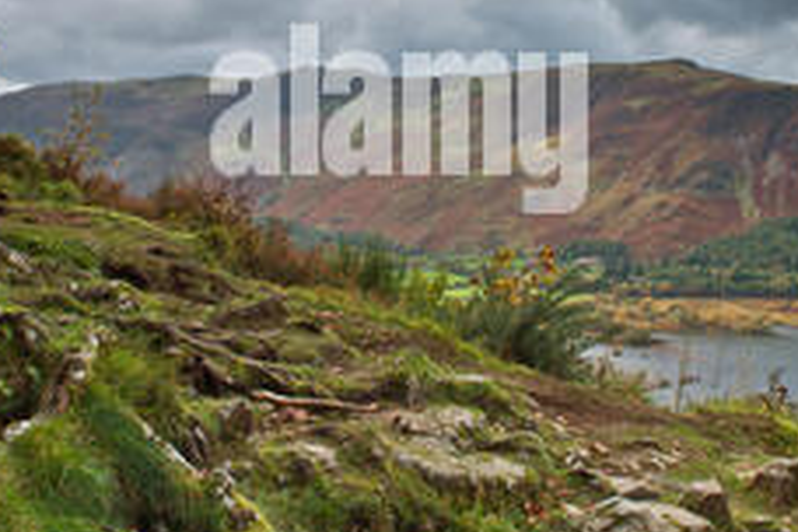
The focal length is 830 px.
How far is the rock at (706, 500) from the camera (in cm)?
390.8
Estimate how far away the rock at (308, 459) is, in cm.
371.6
